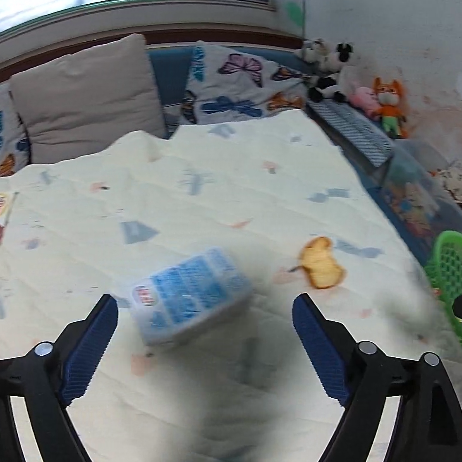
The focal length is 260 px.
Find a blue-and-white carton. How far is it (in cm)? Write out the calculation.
Pixel: (192, 295)
Edge pixels: (135, 323), (239, 270)
Size in pixels = √((239 - 135)² + (323 - 270)²) = 117 px
Physical size ≈ 10.4 cm
Distance = focal length · physical size / size in pixels = 260 · 10.4 / 117 = 23.1 cm
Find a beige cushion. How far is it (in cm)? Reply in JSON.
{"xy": [88, 89], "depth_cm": 80.0}
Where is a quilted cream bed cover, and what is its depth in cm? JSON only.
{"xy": [245, 204], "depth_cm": 34.8}
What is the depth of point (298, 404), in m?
0.19
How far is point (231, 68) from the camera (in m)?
0.93
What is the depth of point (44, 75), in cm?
72.1
